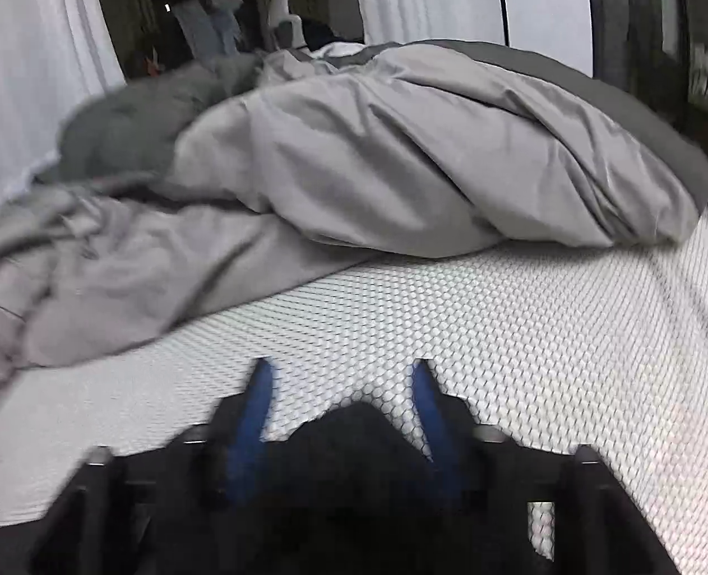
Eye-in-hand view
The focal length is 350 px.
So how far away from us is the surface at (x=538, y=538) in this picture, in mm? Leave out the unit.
165

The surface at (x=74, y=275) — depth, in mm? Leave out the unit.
391

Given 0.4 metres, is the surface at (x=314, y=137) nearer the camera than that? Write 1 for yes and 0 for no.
1

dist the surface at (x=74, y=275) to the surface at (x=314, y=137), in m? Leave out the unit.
0.405

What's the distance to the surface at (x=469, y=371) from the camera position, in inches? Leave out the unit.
11.2

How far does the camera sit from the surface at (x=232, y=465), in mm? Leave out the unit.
76

